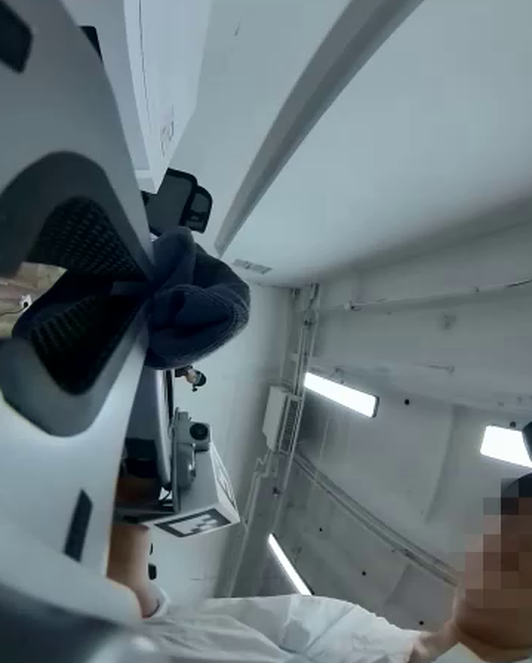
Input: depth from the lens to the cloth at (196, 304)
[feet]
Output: ~0.3 ft
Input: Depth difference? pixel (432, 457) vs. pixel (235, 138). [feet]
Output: ~2.5 ft
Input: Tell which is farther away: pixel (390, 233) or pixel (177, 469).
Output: pixel (390, 233)
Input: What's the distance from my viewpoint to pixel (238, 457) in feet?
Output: ~12.9 ft
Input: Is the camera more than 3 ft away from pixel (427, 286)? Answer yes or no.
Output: yes
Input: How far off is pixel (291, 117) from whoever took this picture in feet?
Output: ~2.8 ft
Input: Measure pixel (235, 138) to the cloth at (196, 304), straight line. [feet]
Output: ~4.9 ft
